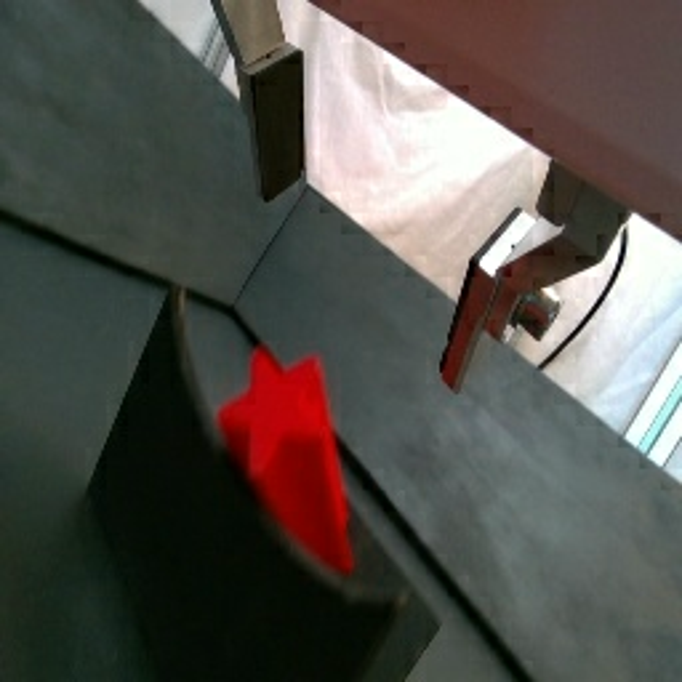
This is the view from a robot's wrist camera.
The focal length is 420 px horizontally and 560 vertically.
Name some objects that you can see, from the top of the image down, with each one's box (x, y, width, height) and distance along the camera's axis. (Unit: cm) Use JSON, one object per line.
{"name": "black curved container", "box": [91, 290, 346, 392], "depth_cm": 12.7}
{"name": "red star-shaped block", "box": [218, 349, 136, 224], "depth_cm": 12.6}

